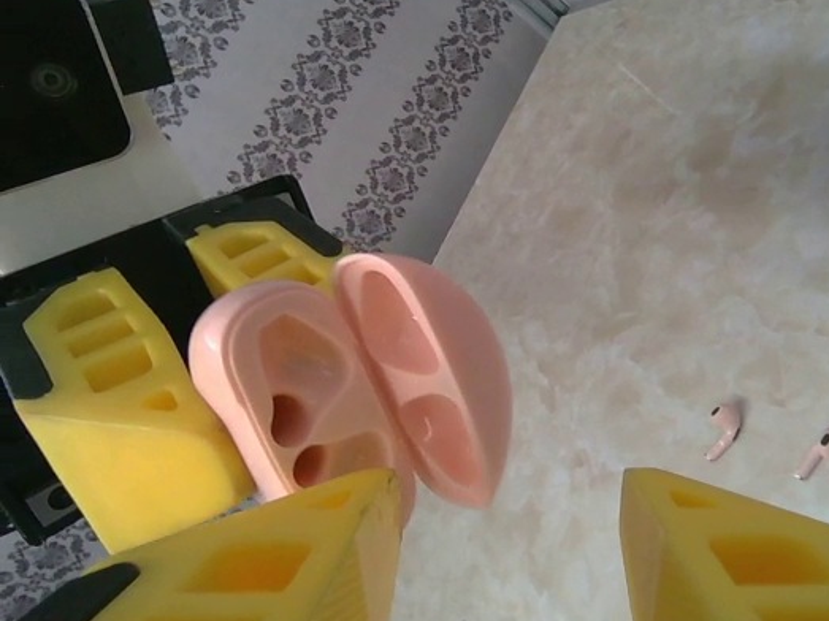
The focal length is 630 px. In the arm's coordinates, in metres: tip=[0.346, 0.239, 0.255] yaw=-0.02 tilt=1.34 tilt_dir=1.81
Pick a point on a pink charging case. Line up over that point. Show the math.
Pink charging case: at (382, 374)
Going straight down, the gripper lands: below the image
Gap right in the image ≈ -0.013 m
Gap up in the image ≈ 0.021 m
Image right, in the arm's axes = (cos(yaw), sin(yaw)) = (cos(-0.02), sin(-0.02)) = (1.000, -0.020)
Image up, in the arm's axes = (-sin(yaw), cos(yaw)) = (0.020, 1.000)
Move = gap right * image right + gap up * image up = -0.013 * (1.000, -0.020) + 0.021 * (0.020, 1.000) = (-0.013, 0.021) m
New position = tip + move = (0.346, 0.239) + (-0.013, 0.021) = (0.333, 0.260) m
Distance to move = sqrt((-0.013)^2 + 0.021^2) = 0.025 m
Lined up before moving (within 0.02 m)? 0.025 >= 0.02, so no
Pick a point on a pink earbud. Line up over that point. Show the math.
Pink earbud: at (726, 415)
Going straight down, the gripper lands: below the image
Gap right in the image ≈ -0.076 m
Gap up in the image ≈ 0.139 m
Image right, in the arm's axes = (cos(yaw), sin(yaw)) = (cos(-0.02), sin(-0.02)) = (1.000, -0.020)
Image up, in the arm's axes = (-sin(yaw), cos(yaw)) = (0.020, 1.000)
Move = gap right * image right + gap up * image up = -0.076 * (1.000, -0.020) + 0.139 * (0.020, 1.000) = (-0.073, 0.141) m
New position = tip + move = (0.346, 0.239) + (-0.073, 0.141) = (0.273, 0.380) m
Distance to move = sqrt((-0.073)^2 + 0.141^2) = 0.159 m
Lined up before moving (within 0.02 m)? 0.159 >= 0.02, so no
